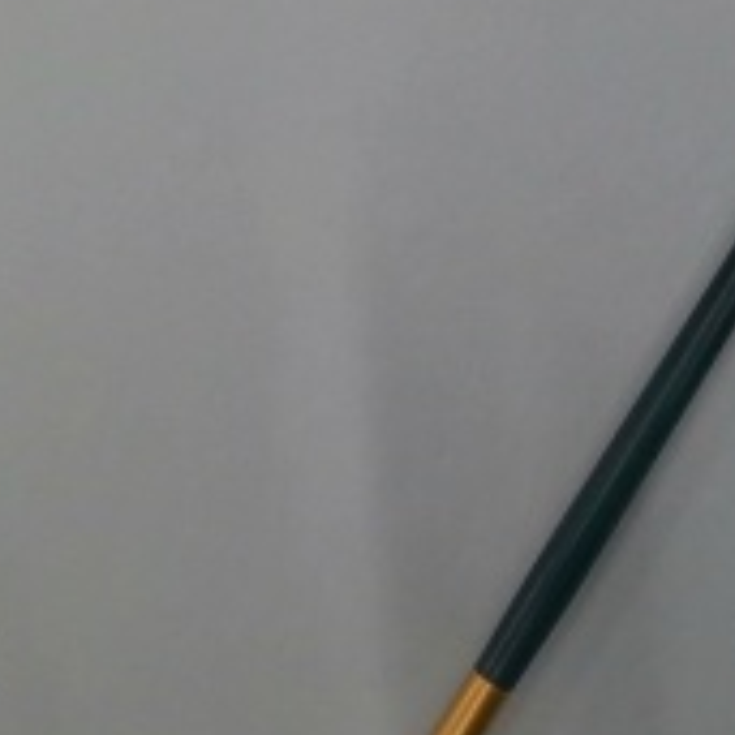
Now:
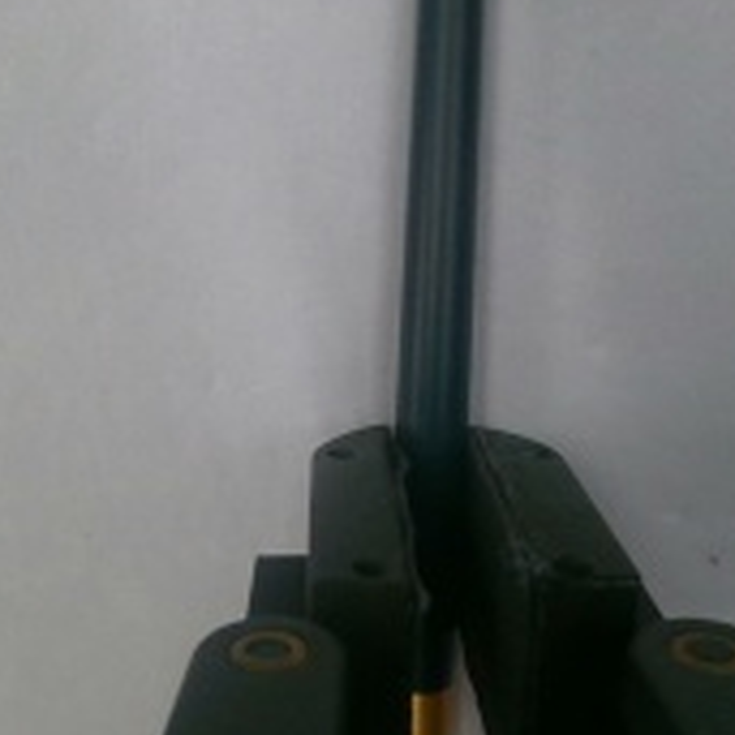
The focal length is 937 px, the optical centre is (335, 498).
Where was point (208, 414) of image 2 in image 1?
[430, 479]
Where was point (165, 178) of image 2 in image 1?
[446, 323]
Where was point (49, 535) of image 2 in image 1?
[296, 537]
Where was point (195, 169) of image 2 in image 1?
[466, 322]
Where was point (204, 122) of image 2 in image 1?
[480, 295]
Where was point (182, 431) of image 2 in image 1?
[409, 487]
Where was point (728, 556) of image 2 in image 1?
out of view
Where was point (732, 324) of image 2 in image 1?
out of view
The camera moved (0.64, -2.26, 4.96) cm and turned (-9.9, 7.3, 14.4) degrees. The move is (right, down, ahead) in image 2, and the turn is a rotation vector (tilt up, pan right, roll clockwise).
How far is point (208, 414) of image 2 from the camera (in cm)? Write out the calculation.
Match in image 1: (430, 479)
Lens distortion: small
Without the rotation = (430, 479) rotated by (9.9, -7.3, -14.4) degrees = (284, 308)
Disparity in y = 308 - 414 = -106 px
Pixels from centre = 308 - 498 = -190 px
Depth = (focal length * move down - pixels from centre * move ahead) / disparity = (937 * (-2.26) - (-190) * 4.96) / (-106) = (-2117.62 - (-942.4)) / (-106) = -1175.22 / (-106) = 11.1 cm
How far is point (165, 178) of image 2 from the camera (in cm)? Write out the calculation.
Match in image 1: (446, 323)
Lens distortion: small
Without the rotation = (446, 323) rotated by (9.9, -7.3, -14.4) degrees = (260, 142)
Disparity in x = 260 - 165 = 95 px
Pixels from centre = 260 - 335 = -75 px
Depth = (focal length * move right - pixels from centre * move ahead) / disparity = (937 * 0.64 - (-75) * 4.96) / 95 = (599.68 - (-372)) / 95 = 971.68 / 95 = 10.2 cm
